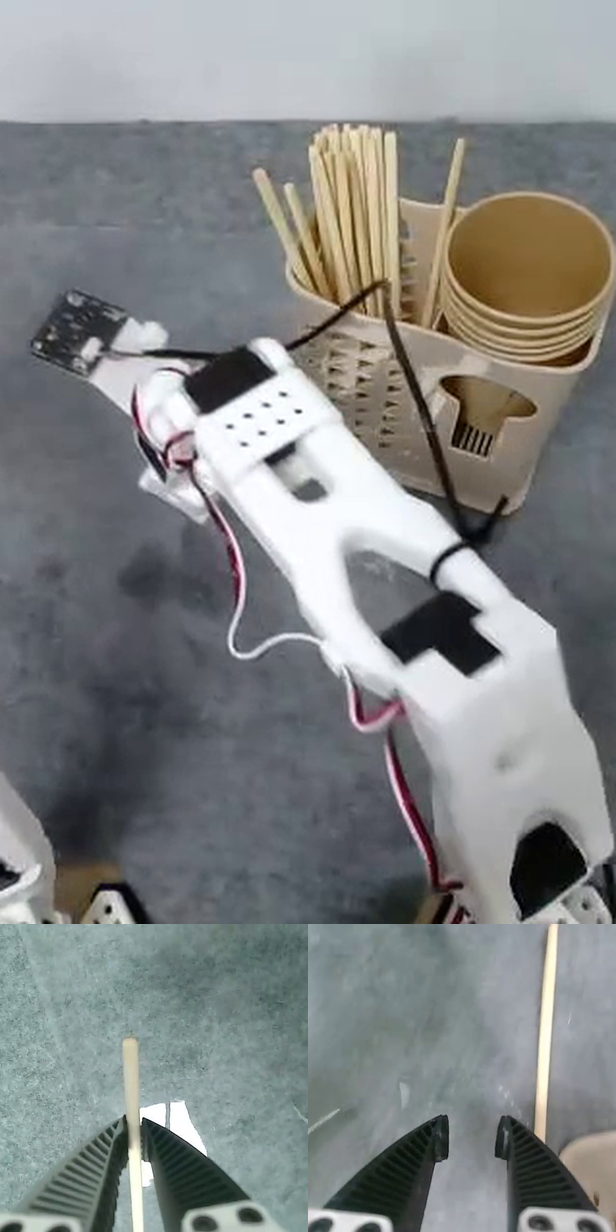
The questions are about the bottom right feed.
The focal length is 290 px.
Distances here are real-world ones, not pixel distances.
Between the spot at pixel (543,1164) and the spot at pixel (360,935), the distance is 12.7 cm.
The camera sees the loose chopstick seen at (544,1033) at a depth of 15.1 cm.
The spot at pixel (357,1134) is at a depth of 15.0 cm.
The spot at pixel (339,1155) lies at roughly 15.1 cm from the camera.
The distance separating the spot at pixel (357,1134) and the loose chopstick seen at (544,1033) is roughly 11.0 cm.
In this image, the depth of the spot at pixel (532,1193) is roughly 8.5 cm.
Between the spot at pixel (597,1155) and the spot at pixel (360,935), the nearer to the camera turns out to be the spot at pixel (360,935).
